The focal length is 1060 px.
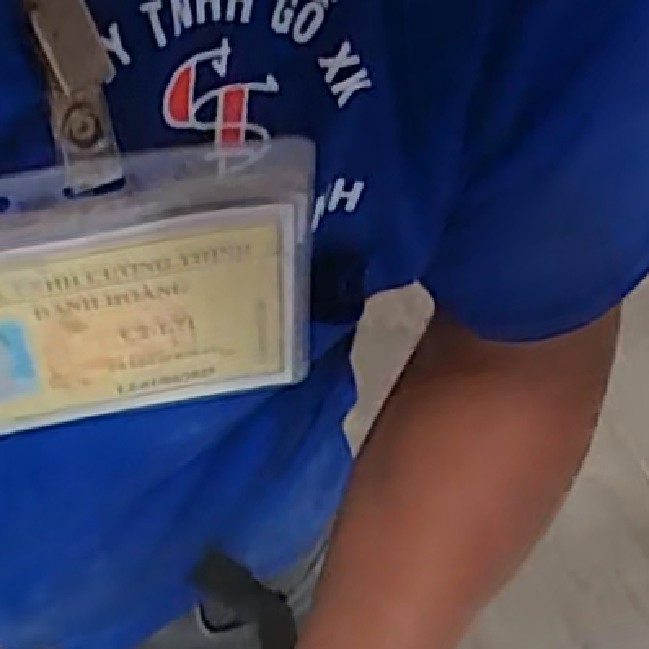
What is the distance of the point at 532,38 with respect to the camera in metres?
0.249

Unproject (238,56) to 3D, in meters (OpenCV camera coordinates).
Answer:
(-0.018, -0.057, 0.228)

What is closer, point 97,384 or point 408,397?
point 97,384

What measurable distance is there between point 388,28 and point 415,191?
1.97 inches

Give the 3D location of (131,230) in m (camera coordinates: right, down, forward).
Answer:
(-0.045, -0.022, 0.246)

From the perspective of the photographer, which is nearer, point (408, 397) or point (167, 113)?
point (167, 113)

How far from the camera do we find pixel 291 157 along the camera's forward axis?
240mm

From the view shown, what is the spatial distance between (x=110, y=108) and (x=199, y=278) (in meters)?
0.052

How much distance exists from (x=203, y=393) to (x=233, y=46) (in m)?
0.101

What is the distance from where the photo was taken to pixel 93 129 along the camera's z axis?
8.71 inches

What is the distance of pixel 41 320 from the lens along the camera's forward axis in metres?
0.254

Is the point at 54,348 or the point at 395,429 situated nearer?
the point at 54,348

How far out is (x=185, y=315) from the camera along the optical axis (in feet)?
0.870

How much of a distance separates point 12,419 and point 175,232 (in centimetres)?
7.0

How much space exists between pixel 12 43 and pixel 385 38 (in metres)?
0.081

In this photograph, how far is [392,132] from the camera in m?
0.254

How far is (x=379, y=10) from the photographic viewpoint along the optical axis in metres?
0.231

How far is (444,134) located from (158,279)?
0.255 ft

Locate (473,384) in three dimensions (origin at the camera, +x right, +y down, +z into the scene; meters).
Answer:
(0.061, 0.025, 0.434)

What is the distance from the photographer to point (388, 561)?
45.1 centimetres

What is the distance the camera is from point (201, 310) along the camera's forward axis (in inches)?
10.45

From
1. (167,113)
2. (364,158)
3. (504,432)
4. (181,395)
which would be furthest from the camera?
(504,432)

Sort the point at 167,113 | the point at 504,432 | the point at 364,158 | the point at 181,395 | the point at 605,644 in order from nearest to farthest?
the point at 167,113
the point at 364,158
the point at 181,395
the point at 504,432
the point at 605,644
